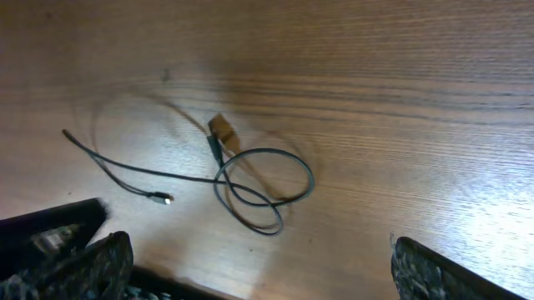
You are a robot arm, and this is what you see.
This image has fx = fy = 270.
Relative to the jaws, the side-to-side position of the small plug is 14.2 cm to the left.
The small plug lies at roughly 37.0 cm from the camera.
